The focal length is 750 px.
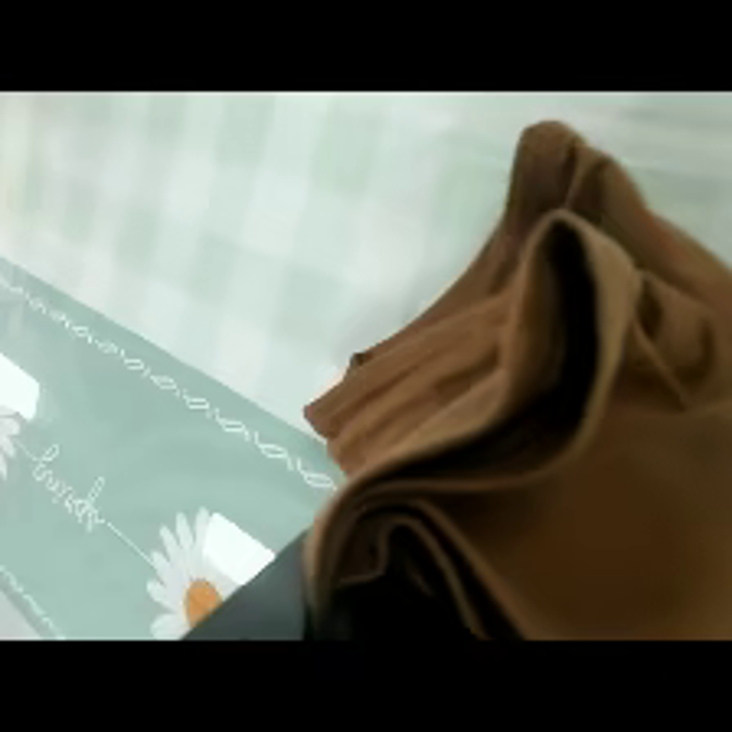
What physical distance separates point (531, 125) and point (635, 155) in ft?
0.147

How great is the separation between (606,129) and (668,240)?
0.168 ft

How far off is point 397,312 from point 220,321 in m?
0.135

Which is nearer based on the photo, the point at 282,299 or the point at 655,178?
the point at 655,178

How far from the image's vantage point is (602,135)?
28.5cm

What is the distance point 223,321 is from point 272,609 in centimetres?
32.0

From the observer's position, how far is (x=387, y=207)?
357 millimetres

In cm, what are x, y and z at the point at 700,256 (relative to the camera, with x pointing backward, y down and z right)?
(-26.2, -5.2, 13.4)

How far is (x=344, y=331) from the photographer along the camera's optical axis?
0.378 meters

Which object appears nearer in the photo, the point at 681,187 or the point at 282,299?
the point at 681,187

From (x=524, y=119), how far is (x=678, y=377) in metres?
0.123

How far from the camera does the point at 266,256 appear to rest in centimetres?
42.0

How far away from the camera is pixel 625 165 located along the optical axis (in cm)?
27.9

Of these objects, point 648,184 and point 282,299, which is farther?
point 282,299

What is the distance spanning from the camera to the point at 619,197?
27.7 cm

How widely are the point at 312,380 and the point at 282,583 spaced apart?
24.2 cm

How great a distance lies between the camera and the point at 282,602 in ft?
0.483

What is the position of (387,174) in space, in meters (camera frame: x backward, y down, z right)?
(-0.356, -0.110, 0.033)

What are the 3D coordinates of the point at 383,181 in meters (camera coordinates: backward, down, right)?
(-0.358, -0.108, 0.032)

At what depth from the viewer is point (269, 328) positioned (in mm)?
419

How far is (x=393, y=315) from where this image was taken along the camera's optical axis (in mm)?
356
